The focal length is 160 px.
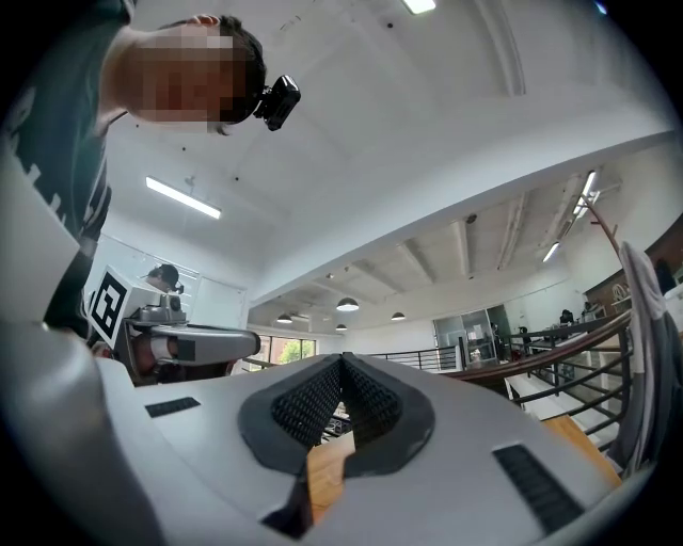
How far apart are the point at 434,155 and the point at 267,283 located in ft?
10.210

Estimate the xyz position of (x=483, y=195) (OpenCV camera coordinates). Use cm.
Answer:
(106.7, -59.1, 92.6)

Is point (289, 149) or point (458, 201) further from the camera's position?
point (289, 149)

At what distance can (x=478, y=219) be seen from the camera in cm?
290.1

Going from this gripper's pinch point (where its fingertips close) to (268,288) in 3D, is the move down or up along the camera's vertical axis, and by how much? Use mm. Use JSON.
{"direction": "down", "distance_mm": 212}

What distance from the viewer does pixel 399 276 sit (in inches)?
214.01

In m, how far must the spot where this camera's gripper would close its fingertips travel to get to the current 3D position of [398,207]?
1.553

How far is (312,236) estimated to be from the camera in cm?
226.3

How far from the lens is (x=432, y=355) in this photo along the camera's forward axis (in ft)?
17.131

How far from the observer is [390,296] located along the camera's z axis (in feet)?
22.318

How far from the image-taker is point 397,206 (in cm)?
141.8

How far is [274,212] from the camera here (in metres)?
2.952

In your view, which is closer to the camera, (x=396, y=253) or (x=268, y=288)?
(x=268, y=288)

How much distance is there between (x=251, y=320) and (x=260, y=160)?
5.367 m

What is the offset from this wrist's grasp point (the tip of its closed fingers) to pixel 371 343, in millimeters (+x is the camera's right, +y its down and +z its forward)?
(1227, 2950, 6401)

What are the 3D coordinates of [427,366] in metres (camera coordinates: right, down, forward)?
(3.161, 3.494, 5.192)

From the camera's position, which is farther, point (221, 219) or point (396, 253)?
point (396, 253)

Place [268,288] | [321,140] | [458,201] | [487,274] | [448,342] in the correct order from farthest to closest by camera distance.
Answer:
1. [448,342]
2. [487,274]
3. [268,288]
4. [321,140]
5. [458,201]

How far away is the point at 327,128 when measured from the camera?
1.771 meters

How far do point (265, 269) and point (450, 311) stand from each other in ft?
20.600

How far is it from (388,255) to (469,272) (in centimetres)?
317.0

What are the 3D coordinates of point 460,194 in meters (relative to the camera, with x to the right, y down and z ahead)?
(0.919, -0.620, 1.032)

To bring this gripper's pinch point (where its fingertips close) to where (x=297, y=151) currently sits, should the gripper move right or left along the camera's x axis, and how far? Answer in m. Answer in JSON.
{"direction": "left", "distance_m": 0.686}

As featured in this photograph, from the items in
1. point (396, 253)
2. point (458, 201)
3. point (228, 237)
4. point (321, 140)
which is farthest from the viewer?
point (396, 253)

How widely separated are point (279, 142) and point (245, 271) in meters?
2.590

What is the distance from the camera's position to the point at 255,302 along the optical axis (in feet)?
10.087

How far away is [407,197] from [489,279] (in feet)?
19.866
